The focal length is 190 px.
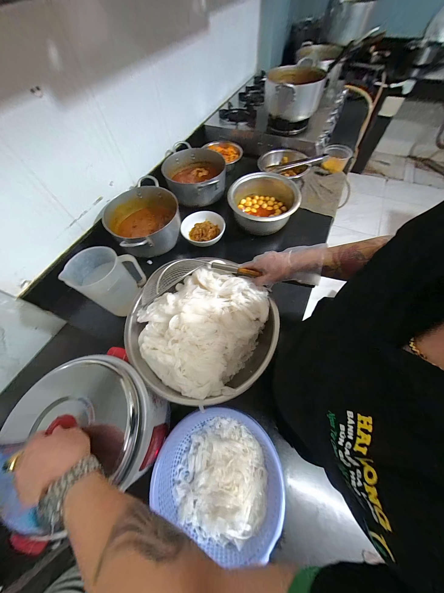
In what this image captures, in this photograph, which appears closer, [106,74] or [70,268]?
[70,268]

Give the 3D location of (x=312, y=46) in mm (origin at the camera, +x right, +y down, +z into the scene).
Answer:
(630, -1736, 1331)

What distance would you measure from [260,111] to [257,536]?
1.618 m

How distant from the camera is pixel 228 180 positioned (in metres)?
1.015

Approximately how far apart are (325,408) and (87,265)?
752 mm

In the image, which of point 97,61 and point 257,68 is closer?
point 97,61

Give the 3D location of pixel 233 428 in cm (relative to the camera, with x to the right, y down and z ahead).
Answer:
(3.0, 36.0, 52.3)

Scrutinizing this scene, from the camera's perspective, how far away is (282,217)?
2.229 feet

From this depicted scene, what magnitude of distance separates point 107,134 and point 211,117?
0.646 metres

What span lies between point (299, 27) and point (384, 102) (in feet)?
2.984

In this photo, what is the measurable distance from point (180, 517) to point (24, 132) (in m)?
1.018

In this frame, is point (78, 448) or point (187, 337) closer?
point (78, 448)

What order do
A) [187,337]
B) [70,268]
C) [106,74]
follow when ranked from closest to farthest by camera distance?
[187,337], [70,268], [106,74]

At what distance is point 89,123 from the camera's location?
58.9 cm

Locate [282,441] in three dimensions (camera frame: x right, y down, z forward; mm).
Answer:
(179, 429, 569)

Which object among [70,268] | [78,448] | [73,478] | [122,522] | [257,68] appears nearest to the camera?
[122,522]

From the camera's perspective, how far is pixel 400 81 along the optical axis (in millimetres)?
1569

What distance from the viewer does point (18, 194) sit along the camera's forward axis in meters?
0.532

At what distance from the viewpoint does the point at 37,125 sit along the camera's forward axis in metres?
0.499

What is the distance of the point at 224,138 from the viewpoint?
3.360 feet

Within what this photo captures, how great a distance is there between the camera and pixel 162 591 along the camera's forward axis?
0.605 feet

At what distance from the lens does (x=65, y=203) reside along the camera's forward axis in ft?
2.071

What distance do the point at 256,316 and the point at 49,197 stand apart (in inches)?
28.46
